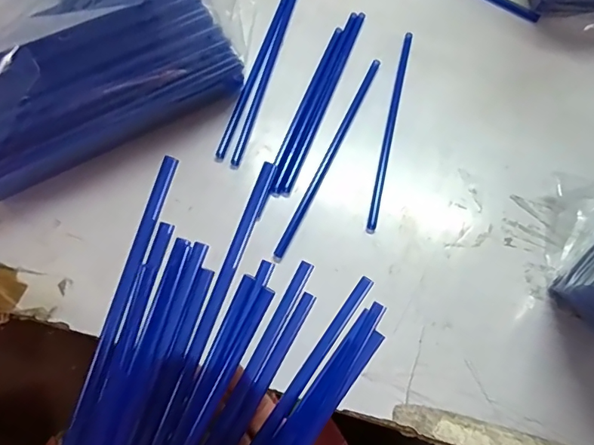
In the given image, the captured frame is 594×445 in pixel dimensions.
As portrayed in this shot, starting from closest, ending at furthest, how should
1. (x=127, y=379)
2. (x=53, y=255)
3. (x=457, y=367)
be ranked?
(x=127, y=379)
(x=457, y=367)
(x=53, y=255)

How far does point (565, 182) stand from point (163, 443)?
1.349ft

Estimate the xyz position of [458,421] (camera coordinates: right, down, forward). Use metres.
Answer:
(0.123, 0.151, 0.358)

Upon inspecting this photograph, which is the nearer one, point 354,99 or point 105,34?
point 105,34

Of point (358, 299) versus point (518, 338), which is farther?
point (518, 338)

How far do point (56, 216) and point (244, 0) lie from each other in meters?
0.315

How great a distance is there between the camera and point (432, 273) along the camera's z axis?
41.2 centimetres

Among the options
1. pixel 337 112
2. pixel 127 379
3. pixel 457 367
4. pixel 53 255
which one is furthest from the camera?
pixel 337 112

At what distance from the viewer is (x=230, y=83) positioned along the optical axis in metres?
0.476

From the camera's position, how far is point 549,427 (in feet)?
1.171

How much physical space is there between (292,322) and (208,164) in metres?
0.225

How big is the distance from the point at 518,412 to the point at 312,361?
7.37 inches

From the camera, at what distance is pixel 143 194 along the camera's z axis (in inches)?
17.25

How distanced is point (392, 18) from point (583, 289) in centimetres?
36.2

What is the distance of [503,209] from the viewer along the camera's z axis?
442mm

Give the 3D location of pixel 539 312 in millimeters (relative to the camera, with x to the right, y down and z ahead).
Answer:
(205, 76, 396)

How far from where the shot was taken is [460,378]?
0.373 m

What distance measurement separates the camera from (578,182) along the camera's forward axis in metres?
0.451

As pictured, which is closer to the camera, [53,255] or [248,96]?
[53,255]

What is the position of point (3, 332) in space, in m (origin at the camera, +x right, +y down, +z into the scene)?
(-0.683, 0.258, 1.147)

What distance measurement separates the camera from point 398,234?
428 millimetres

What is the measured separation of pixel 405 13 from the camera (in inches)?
21.64

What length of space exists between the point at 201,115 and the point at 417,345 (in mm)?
295
